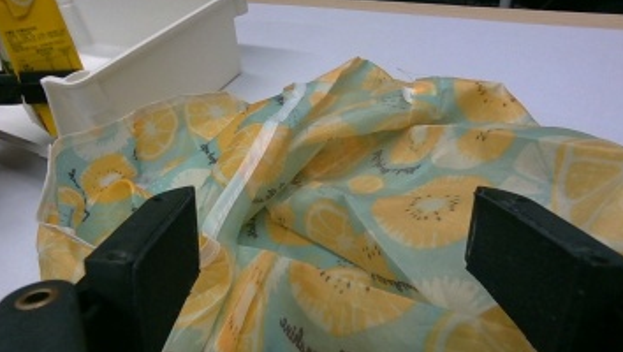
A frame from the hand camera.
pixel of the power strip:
Power strip not found.
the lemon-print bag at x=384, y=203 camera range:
16.8 cm.
